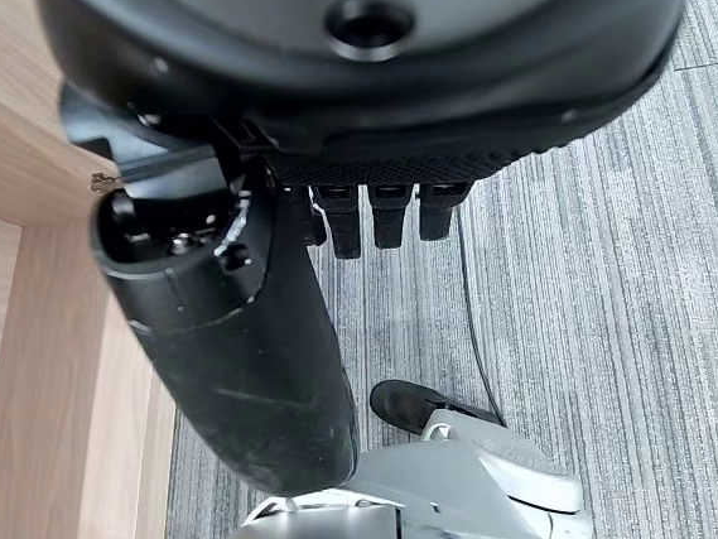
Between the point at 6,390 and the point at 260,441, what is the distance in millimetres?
803

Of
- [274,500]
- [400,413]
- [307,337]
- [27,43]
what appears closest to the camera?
[307,337]

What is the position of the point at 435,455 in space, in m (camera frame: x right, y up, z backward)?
(0.039, -0.095, -0.194)

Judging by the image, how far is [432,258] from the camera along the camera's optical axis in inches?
23.83

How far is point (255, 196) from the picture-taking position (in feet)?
0.199

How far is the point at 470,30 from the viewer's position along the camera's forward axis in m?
0.043

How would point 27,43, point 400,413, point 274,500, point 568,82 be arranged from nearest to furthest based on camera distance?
point 568,82, point 274,500, point 27,43, point 400,413

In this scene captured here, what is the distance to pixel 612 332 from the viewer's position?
1.722 ft

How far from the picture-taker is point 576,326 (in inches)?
21.09

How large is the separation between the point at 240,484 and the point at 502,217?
0.578m

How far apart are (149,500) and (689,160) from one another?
92.6cm

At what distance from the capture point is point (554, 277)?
558 mm

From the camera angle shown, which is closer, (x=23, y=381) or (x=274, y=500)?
(x=274, y=500)

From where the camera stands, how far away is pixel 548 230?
1.896 feet

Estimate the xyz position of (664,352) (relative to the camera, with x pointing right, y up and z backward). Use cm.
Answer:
(39.9, -10.9, -50.6)

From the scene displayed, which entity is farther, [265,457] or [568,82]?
[265,457]

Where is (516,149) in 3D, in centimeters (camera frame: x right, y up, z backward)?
(2.5, 1.9, -6.1)

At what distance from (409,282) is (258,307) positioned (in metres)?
0.550

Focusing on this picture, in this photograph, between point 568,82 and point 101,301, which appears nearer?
point 568,82

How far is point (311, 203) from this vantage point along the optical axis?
103 mm

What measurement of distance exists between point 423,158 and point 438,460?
166 millimetres

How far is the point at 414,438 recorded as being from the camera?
0.541 m

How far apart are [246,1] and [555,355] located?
1.920ft
